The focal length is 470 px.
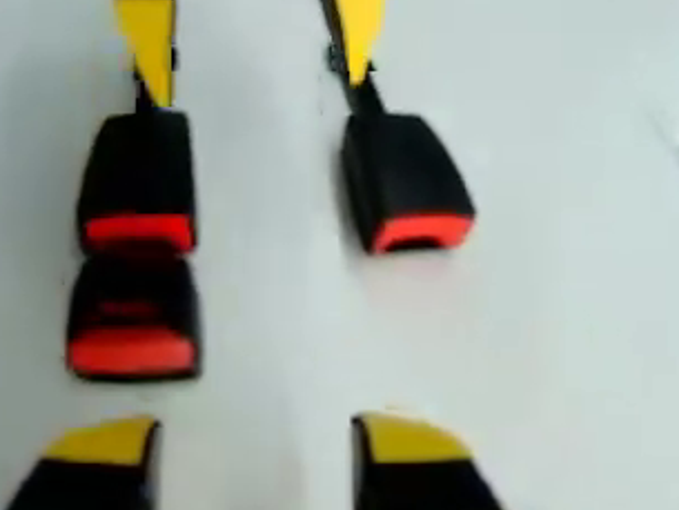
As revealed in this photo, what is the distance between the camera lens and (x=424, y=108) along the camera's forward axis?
0.929 feet

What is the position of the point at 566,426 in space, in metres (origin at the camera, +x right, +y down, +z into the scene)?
(0.113, 0.082, 0.198)

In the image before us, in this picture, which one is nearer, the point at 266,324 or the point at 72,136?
the point at 266,324

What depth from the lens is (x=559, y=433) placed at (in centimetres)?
19.6

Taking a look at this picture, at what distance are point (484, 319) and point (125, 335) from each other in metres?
0.158

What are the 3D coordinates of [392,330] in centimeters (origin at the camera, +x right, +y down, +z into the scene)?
(2.4, 3.3, 20.4)

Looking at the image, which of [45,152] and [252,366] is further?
[45,152]

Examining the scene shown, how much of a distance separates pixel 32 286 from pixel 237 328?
0.094 meters

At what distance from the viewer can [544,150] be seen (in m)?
0.289

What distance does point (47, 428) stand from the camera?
150 millimetres

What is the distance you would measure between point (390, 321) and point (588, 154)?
0.683ft

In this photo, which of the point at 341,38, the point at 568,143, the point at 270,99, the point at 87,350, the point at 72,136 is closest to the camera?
the point at 87,350

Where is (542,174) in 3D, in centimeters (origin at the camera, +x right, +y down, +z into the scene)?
(13.0, -4.7, 27.6)

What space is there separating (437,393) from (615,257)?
154 millimetres

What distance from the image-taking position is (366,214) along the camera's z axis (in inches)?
8.17

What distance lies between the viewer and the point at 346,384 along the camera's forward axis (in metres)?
0.188

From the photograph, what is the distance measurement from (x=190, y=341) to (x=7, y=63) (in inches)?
9.70

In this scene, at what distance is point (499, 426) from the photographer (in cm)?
19.2

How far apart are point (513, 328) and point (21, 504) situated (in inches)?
8.25

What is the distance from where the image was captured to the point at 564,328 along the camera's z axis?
22.4 centimetres

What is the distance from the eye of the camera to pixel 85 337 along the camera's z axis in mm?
144

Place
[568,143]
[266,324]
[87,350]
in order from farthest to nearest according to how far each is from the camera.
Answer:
[568,143] > [266,324] > [87,350]

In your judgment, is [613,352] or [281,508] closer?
[281,508]
